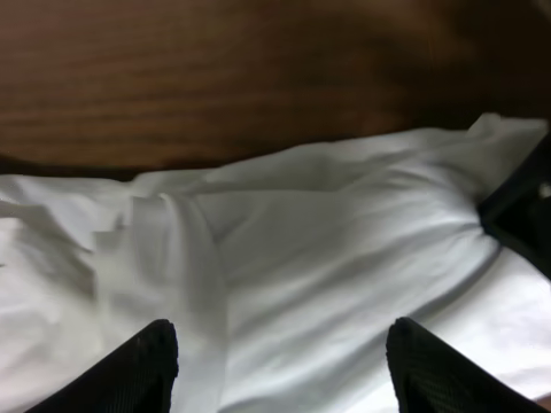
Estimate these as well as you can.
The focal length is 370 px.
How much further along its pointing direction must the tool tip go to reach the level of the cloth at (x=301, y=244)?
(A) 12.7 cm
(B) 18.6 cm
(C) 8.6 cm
(C) 8.6 cm
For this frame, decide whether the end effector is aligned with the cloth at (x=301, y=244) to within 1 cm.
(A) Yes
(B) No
(B) No
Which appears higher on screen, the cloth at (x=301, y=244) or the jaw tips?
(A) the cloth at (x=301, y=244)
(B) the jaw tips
(A) the cloth at (x=301, y=244)
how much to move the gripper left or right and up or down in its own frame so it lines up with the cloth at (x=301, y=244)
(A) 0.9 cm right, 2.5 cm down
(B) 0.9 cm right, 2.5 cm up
(A) 0.9 cm right, 2.5 cm down
